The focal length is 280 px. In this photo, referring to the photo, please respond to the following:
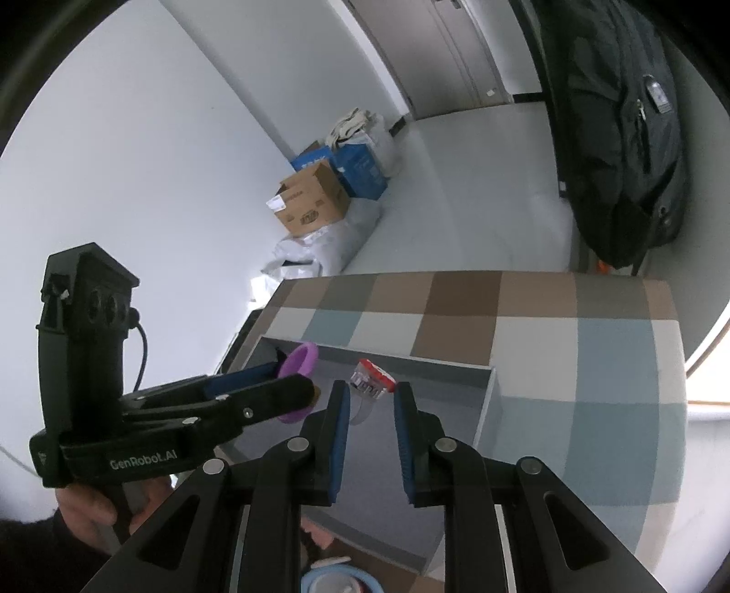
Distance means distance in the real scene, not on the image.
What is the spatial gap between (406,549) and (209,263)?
3.511 feet

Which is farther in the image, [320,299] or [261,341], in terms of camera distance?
[320,299]

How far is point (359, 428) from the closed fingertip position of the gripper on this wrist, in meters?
0.08

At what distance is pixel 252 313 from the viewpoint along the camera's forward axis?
108.2 cm

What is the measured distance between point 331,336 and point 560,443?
213mm

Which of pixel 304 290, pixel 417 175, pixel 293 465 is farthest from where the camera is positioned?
pixel 417 175

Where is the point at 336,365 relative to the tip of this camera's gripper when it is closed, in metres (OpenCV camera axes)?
(-0.029, 0.000, 0.080)

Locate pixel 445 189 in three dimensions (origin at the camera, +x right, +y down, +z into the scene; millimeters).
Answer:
(316, -558, 1109)

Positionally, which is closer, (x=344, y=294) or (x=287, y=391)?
(x=287, y=391)

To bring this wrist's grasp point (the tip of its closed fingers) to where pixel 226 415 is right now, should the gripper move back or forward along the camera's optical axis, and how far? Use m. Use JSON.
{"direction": "back", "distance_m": 0.024}

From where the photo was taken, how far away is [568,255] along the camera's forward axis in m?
0.64

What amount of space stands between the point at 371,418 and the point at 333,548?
10.2 cm

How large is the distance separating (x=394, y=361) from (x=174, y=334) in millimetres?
996

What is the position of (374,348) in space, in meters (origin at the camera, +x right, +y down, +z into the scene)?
(0.001, 0.026, 0.237)

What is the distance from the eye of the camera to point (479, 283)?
8.78 inches

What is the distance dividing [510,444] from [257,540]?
0.15 meters

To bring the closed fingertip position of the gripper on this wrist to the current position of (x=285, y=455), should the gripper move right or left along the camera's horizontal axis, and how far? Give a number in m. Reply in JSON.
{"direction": "left", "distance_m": 0.026}

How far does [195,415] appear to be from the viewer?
0.323ft

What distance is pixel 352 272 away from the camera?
3.382ft

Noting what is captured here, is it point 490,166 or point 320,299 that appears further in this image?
point 490,166

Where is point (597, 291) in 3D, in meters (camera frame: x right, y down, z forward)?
(0.167, -0.019, 0.161)

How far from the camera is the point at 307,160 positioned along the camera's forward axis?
1.11 m

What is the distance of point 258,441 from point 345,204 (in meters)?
1.03

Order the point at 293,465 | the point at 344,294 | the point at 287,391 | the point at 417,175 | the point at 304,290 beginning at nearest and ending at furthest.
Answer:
1. the point at 293,465
2. the point at 287,391
3. the point at 344,294
4. the point at 304,290
5. the point at 417,175

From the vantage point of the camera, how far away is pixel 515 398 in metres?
0.16

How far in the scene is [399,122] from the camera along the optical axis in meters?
1.93

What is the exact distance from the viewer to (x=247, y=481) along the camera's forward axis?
0.06m
